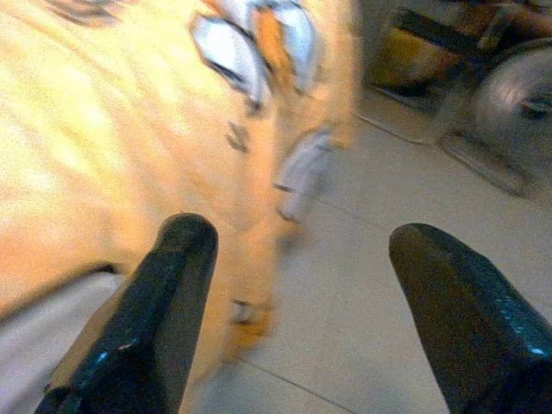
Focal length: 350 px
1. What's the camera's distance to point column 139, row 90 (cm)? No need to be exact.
21 centimeters
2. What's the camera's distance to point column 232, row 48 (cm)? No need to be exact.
29 centimeters
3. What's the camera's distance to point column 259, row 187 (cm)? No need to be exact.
32 centimeters
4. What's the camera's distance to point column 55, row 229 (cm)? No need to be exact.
16 centimeters
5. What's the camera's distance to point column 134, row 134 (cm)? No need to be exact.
20 centimeters
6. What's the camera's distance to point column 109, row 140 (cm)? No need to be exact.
19 centimeters
